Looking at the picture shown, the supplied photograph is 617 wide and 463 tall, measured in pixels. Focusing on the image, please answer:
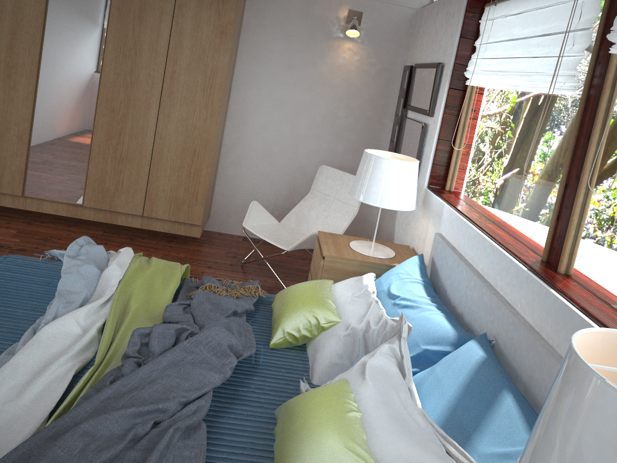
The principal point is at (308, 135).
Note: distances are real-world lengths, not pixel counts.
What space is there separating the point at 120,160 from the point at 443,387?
9.28ft

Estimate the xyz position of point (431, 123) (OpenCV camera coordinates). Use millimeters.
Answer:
(817, -81, 3501)

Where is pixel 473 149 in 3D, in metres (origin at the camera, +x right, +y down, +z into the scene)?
(0.96, 0.08, 3.07)

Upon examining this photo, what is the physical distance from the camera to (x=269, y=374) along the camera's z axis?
2062 mm

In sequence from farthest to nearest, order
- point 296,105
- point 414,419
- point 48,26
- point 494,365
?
point 296,105 → point 48,26 → point 494,365 → point 414,419

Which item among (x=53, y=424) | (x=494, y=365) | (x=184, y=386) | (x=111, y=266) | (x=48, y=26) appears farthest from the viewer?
(x=48, y=26)

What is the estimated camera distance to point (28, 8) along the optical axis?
145 inches

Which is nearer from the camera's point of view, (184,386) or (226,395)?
(184,386)

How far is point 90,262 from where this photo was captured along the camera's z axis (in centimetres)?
256

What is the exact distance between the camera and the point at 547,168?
7.34 feet

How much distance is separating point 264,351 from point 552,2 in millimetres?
2000

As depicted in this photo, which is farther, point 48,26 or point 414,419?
point 48,26

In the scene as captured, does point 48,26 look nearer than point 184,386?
No

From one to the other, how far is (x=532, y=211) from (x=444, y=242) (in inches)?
23.5

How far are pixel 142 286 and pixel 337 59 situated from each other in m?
2.62

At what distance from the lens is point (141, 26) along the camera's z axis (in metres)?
3.74

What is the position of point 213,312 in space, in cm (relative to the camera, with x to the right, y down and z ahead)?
(-40, 74, 221)

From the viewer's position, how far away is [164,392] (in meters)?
1.63

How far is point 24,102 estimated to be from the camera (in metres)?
3.77

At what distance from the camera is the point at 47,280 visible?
8.20ft

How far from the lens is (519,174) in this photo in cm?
247

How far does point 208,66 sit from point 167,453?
9.10 ft

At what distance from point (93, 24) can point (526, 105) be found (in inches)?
115
